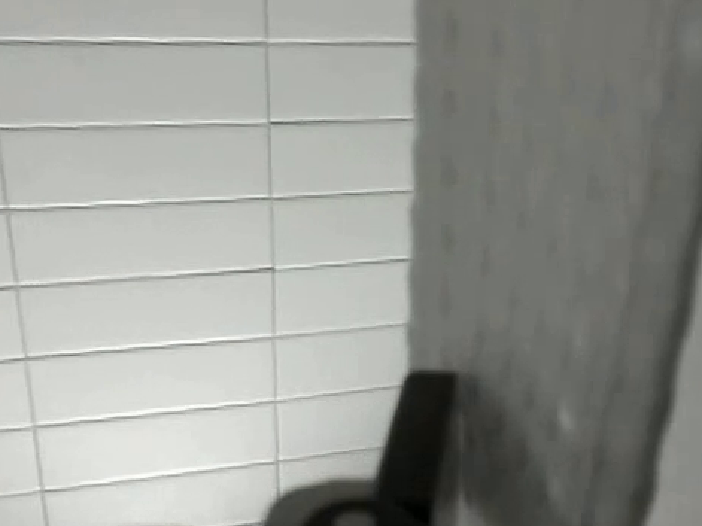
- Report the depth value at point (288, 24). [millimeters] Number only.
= 1042
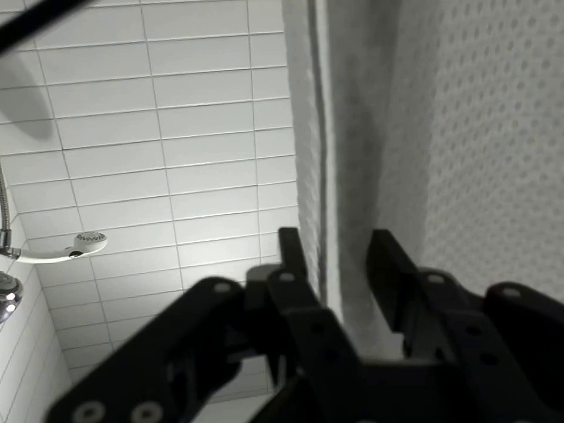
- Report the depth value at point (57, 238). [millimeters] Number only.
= 1098
